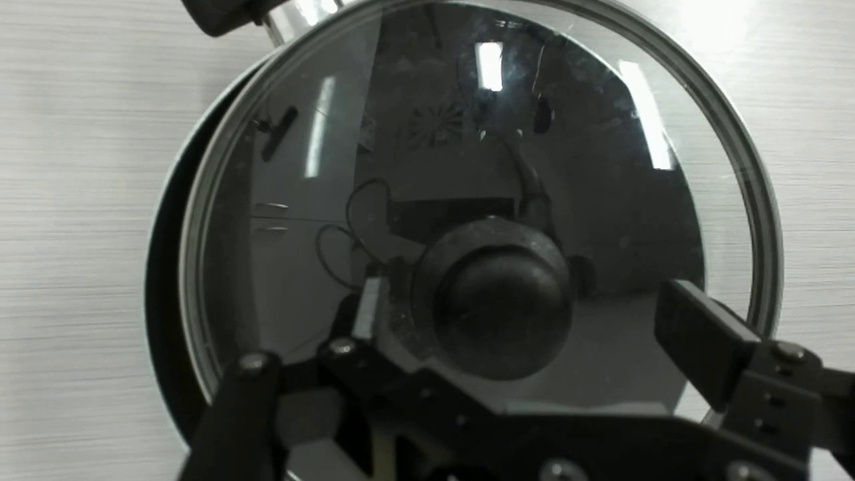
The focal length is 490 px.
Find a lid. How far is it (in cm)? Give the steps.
Position in the image: (446, 114)
Edges: (191, 199), (774, 209)
Span in pixels = sqrt((774 - 191)^2 + (209 - 199)^2) = 583 px
Physical span ≈ 23.1 cm
Depth = focal length * physical span / span in pixels = 490 * 23.1 / 583 = 19.4 cm
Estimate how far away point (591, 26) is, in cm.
19.8
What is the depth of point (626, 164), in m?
0.20
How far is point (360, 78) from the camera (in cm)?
19.3
